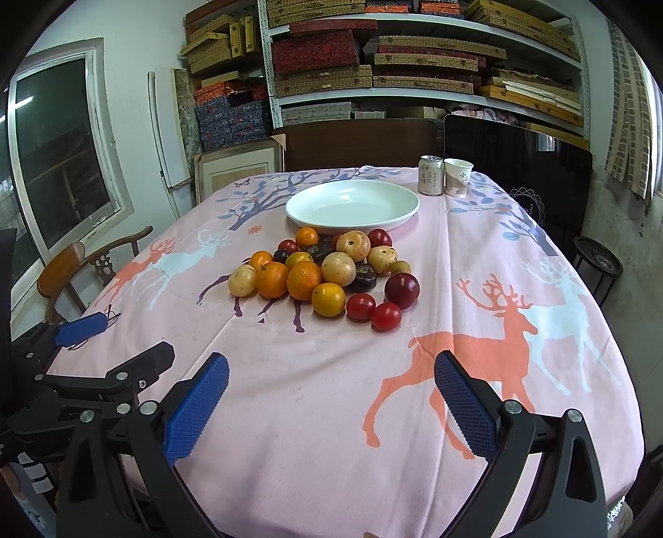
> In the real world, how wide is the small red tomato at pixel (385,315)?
3.2 cm.
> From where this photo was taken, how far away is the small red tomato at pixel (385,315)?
25.3 cm.
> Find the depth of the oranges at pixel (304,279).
28.6 cm.
